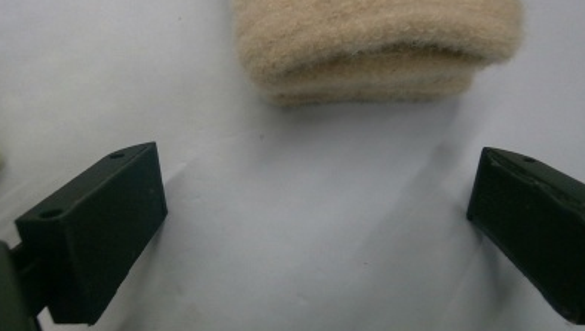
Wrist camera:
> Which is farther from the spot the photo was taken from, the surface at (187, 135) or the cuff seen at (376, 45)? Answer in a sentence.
Comparing how far the surface at (187, 135) and the cuff seen at (376, 45) are from the camera, the farther is the surface at (187, 135).
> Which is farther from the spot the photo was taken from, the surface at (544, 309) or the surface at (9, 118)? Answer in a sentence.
Comparing how far the surface at (544, 309) and the surface at (9, 118) are from the camera, the farther is the surface at (9, 118).
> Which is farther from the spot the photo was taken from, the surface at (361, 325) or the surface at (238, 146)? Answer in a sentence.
Comparing how far the surface at (361, 325) and the surface at (238, 146) are from the camera, the farther is the surface at (238, 146).
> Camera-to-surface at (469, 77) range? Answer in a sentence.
Relative to the camera, the surface at (469, 77) sits at a depth of 10.0 centimeters.
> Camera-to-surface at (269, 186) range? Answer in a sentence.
The picture puts the surface at (269, 186) at a depth of 9.9 centimeters.
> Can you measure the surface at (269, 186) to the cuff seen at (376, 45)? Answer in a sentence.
Going straight from the surface at (269, 186) to the cuff seen at (376, 45) covers 5.0 centimeters.
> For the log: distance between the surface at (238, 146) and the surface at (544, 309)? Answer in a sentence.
The straight-line distance between the surface at (238, 146) and the surface at (544, 309) is 9.9 centimeters.
